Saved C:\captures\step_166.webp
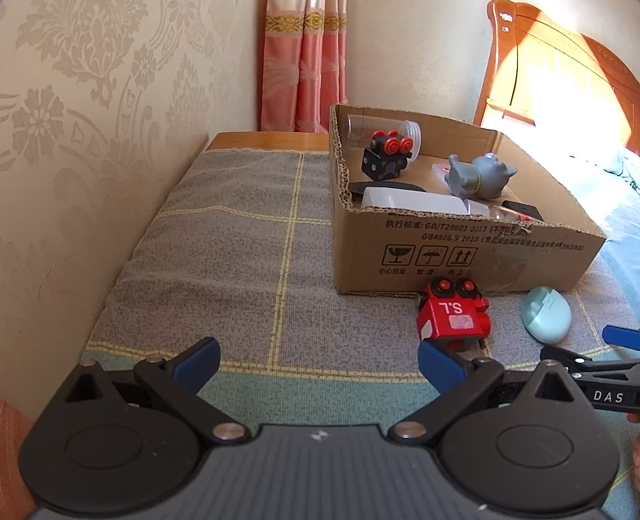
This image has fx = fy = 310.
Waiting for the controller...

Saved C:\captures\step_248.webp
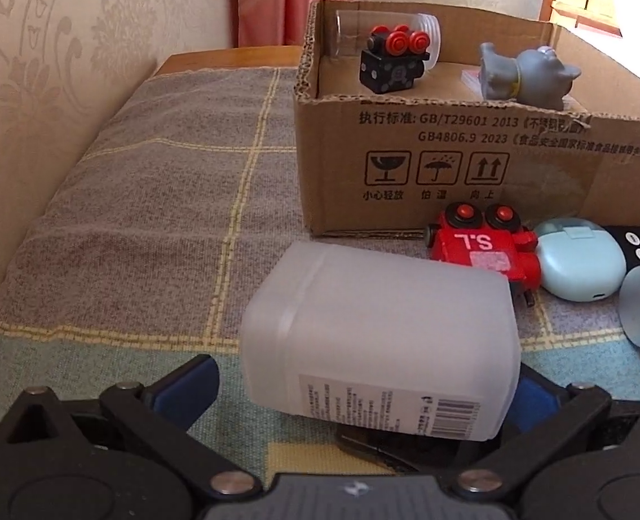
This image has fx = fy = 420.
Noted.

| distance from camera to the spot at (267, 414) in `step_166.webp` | 163 millimetres |
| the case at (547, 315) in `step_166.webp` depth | 199 millimetres |
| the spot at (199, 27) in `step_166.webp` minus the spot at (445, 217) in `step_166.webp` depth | 135 millimetres |
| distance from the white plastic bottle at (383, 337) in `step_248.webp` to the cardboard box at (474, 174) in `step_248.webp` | 111 millimetres |
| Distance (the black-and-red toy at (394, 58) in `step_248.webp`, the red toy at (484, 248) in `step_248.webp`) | 190 millimetres |
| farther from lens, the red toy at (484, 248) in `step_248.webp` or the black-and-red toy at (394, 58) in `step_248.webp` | The black-and-red toy |
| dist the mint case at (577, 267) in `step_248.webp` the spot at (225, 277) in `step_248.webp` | 173 millimetres |
